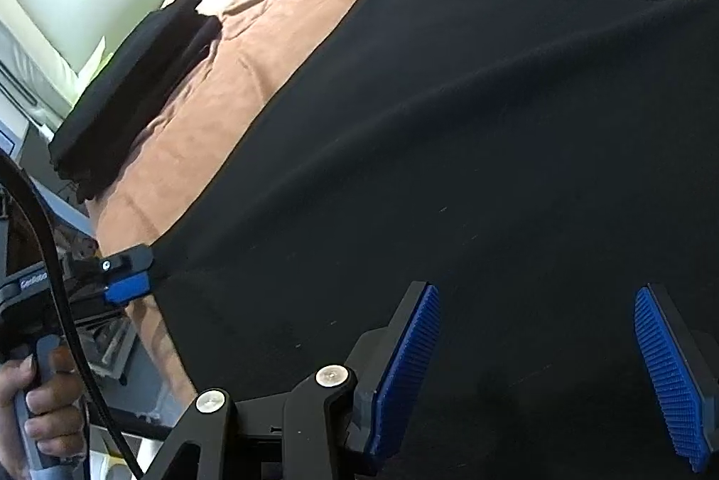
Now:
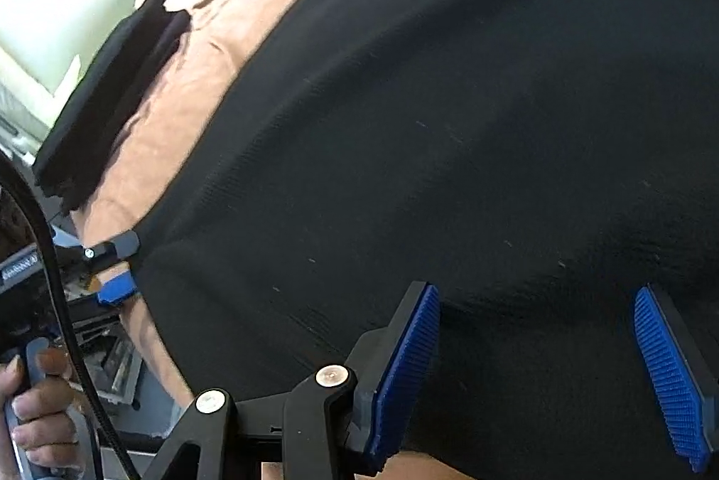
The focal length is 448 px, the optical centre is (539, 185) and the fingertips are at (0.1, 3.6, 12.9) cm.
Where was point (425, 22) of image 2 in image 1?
[454, 97]
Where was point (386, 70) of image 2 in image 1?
[414, 141]
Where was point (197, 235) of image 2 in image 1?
[217, 270]
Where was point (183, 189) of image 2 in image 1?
[204, 215]
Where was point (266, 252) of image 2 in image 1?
[290, 298]
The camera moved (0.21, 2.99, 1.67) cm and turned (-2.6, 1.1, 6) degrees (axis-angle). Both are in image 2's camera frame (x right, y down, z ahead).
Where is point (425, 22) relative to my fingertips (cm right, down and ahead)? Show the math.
Same point in image 1: (454, 97)
Lens distortion: too large to triangulate
Depth by eye ≈ 20.4 cm
Right of the camera ≈ -5.6 cm
Down from the camera ≈ -8.0 cm
Offset = (right, down, depth) − fingertips = (-5.6, -8.0, 20.4) − (0.1, 3.6, 12.9) = (-5.7, -11.6, 7.5) cm
If I closed now, would that point be between the fingertips? no
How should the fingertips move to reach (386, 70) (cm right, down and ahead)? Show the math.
Same point in image 1: (414, 141)
Lens distortion: too large to triangulate
Depth by eye ≈ 19.9 cm
Right of the camera ≈ -7.2 cm
Down from the camera ≈ -5.4 cm
Offset = (right, down, depth) − fingertips = (-7.2, -5.4, 19.9) − (0.1, 3.6, 12.9) = (-7.3, -9.0, 7.0) cm
If I closed now, would that point be between the fingertips? no
